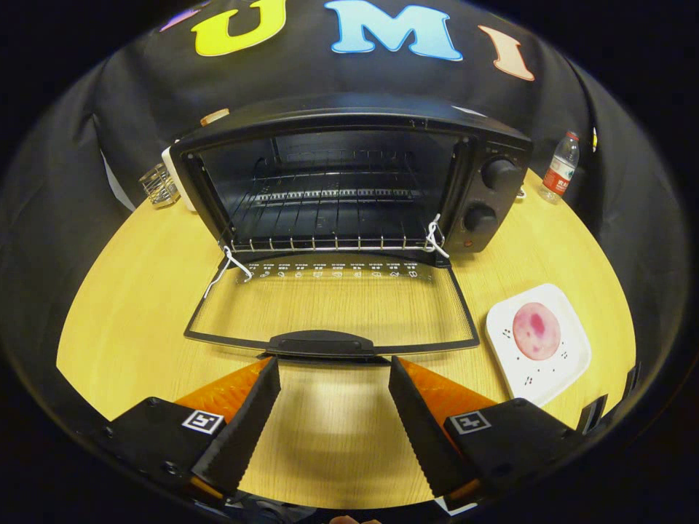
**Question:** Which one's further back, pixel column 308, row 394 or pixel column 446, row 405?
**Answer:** pixel column 308, row 394

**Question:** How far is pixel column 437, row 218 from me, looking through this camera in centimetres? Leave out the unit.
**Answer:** 23.3

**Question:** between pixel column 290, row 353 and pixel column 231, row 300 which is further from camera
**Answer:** pixel column 231, row 300

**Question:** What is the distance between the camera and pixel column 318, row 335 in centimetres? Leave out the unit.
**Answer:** 18.2

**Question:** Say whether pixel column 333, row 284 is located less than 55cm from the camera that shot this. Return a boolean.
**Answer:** True

